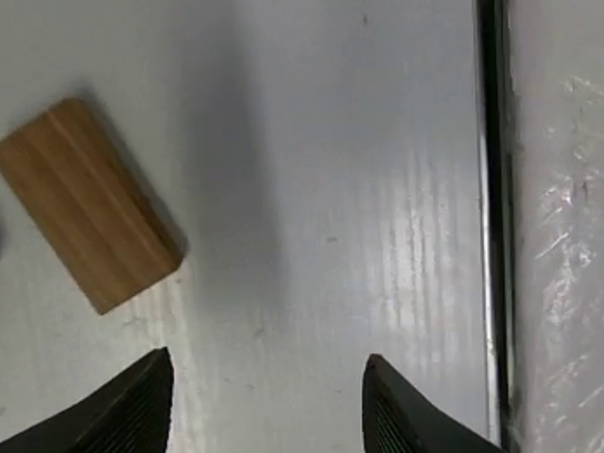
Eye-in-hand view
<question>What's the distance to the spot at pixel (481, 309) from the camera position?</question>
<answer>~228 mm</answer>
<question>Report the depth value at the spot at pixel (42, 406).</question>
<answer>~225 mm</answer>
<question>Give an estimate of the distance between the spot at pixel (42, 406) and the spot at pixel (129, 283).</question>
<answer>~60 mm</answer>
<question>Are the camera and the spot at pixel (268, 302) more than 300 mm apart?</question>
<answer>no</answer>
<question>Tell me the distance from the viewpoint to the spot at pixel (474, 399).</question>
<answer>~234 mm</answer>
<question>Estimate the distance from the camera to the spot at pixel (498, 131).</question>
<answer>~217 mm</answer>
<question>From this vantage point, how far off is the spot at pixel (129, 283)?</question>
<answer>~205 mm</answer>
